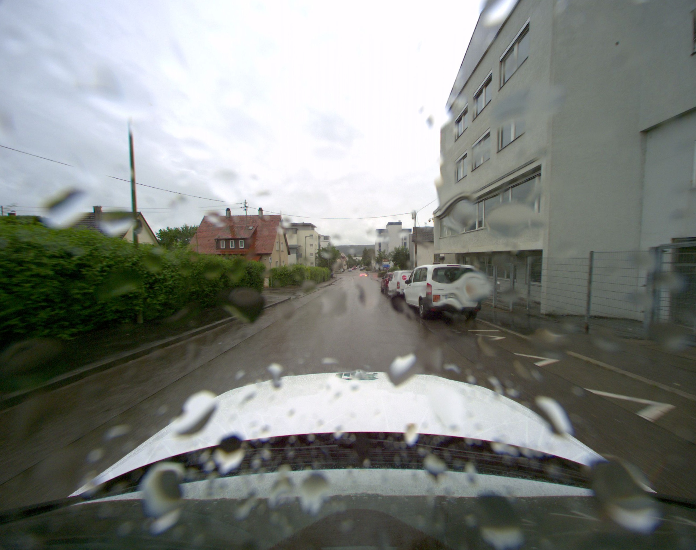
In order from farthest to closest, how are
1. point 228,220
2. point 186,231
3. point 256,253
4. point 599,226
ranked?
point 186,231 → point 228,220 → point 256,253 → point 599,226

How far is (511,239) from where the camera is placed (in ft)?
45.1

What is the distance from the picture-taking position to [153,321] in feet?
25.6

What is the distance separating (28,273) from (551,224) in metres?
15.1

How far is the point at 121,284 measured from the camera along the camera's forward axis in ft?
21.4

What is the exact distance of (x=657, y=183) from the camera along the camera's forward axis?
916 cm

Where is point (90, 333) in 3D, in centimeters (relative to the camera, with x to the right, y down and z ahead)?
(-621, 141, 616)

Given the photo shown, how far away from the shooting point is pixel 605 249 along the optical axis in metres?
10.1

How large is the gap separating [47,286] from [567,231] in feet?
50.8

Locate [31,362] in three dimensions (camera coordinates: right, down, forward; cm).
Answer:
(-603, 164, 489)

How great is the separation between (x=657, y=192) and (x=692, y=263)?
296 cm

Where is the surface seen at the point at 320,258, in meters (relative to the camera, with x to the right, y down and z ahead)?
(-9.82, -4.37, 78.31)

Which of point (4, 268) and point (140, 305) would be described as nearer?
point (4, 268)

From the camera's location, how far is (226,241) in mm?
31652

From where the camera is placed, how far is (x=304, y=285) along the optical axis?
32063 millimetres

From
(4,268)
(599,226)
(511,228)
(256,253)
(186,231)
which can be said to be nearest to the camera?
(4,268)

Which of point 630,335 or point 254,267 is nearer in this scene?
point 630,335

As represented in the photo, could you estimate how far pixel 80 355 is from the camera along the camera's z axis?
5870mm

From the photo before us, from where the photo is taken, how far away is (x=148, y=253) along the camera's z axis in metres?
7.73

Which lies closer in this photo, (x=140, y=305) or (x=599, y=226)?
(x=140, y=305)

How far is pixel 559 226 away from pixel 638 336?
557cm

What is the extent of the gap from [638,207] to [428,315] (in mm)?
9065

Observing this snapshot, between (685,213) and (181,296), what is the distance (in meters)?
16.8
